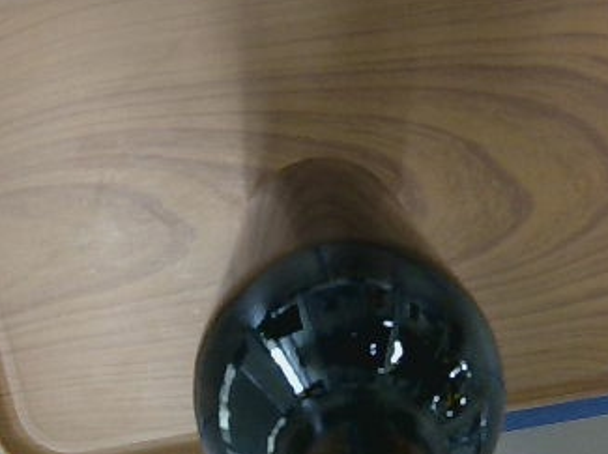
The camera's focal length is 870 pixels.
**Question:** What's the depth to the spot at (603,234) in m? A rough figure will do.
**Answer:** Close to 0.38 m.

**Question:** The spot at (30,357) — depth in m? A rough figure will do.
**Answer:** About 0.38 m.

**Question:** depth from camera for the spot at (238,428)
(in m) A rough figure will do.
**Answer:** Roughly 0.18 m from the viewpoint.

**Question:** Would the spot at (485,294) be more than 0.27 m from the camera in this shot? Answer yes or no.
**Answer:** Yes.

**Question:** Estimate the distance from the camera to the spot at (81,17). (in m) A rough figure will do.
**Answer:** Approximately 0.34 m.

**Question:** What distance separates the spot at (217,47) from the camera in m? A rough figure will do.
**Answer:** I'd estimate 0.35 m.

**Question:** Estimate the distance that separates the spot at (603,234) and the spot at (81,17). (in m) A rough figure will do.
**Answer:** Estimated: 0.24 m.

